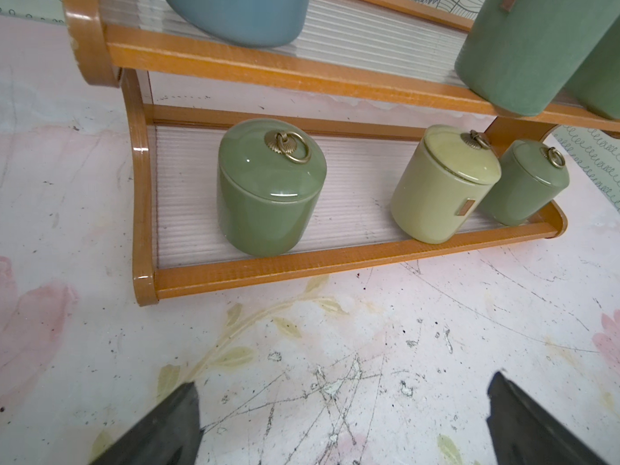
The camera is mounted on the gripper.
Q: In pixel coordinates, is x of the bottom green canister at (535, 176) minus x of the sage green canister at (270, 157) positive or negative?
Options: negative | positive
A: positive
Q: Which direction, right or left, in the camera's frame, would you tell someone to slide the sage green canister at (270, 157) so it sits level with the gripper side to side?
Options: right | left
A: right
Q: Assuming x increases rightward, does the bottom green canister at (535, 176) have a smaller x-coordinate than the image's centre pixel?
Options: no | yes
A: no
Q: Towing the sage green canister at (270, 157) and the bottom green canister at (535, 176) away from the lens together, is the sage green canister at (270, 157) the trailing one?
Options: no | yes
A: yes
